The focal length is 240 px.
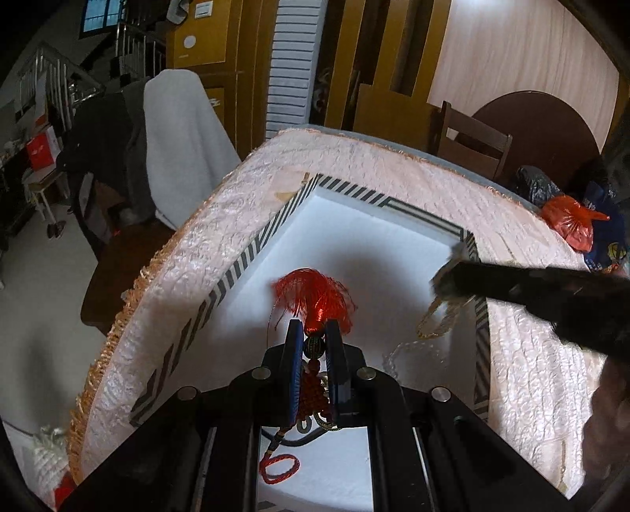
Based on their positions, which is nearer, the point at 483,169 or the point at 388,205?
the point at 388,205

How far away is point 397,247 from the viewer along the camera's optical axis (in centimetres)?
28.0

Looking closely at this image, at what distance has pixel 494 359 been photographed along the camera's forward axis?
191 mm

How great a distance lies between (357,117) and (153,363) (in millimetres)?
1072

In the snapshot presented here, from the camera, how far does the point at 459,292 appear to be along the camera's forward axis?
0.376 ft

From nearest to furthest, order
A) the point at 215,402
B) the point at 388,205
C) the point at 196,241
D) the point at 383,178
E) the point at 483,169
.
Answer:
1. the point at 215,402
2. the point at 196,241
3. the point at 388,205
4. the point at 383,178
5. the point at 483,169

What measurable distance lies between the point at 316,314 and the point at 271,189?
250 millimetres

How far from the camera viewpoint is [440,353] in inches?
7.53

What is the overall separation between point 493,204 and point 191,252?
2.004 ft

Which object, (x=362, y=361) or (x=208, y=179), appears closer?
(x=362, y=361)

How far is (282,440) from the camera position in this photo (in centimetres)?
13.1

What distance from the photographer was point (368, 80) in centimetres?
81.0

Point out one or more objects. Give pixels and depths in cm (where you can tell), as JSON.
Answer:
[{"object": "red tassel ornament", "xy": [312, 295], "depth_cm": 14.1}, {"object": "clear beaded bracelet", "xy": [397, 354]}, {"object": "worktop", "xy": [393, 172], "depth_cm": 43.7}, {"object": "white foam tray", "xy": [354, 243], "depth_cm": 27.2}]

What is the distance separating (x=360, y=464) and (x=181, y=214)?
79.4 centimetres

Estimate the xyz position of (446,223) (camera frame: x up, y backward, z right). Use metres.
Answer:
(0.054, -0.279, 0.170)

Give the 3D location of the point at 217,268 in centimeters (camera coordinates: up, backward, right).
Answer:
(-0.4, -22.4, -9.6)

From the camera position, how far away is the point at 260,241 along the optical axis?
0.711 ft

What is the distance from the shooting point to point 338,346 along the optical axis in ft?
0.316
